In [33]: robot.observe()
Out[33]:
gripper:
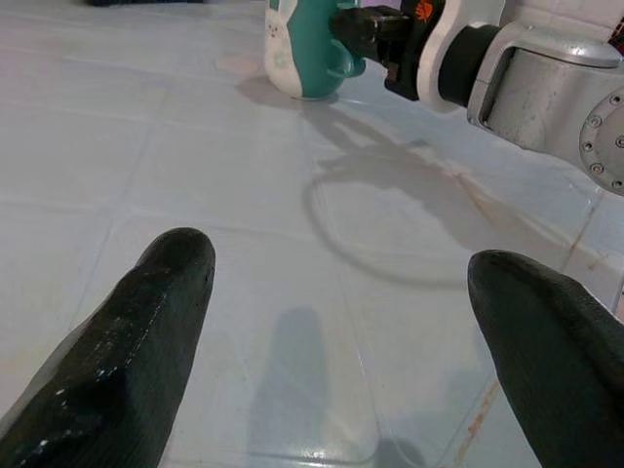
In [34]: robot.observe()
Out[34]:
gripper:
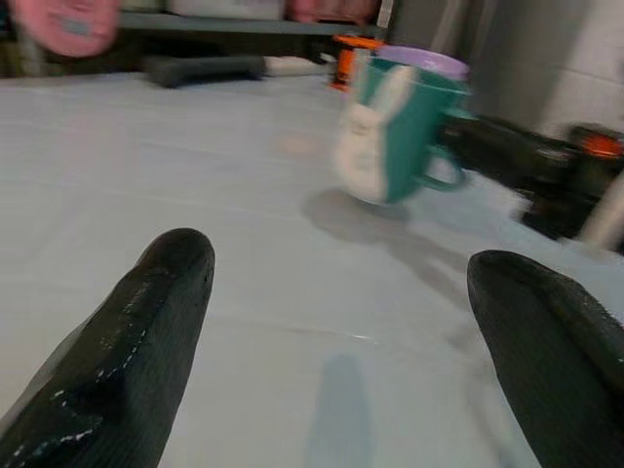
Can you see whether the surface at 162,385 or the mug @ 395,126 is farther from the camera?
The mug @ 395,126
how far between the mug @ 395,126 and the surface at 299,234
106 mm
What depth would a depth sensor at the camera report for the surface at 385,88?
285 mm
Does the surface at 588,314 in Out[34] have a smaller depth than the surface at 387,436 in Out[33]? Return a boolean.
True
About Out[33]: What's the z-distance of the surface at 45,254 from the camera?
176 mm
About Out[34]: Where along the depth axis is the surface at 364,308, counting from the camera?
236 mm
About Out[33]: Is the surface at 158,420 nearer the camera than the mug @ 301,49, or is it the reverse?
The surface at 158,420
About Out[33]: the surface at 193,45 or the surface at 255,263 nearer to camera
The surface at 255,263
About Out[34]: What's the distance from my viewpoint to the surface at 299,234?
295 mm
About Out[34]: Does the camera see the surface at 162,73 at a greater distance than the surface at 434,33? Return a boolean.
False
